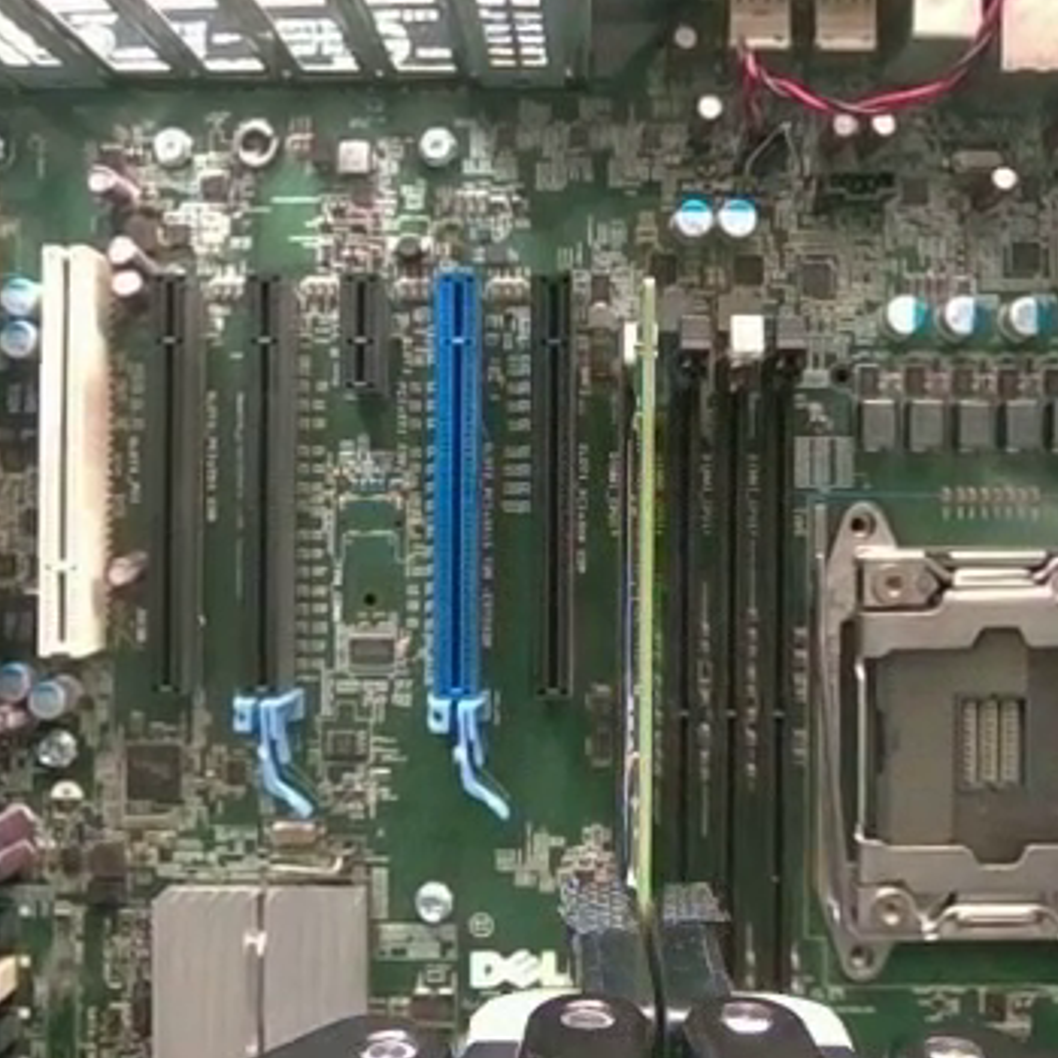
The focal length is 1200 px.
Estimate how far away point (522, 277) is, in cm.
26.3
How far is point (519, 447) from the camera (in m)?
0.263
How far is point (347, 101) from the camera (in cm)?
26.5
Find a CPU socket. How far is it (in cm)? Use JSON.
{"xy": [980, 762], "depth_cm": 25.9}
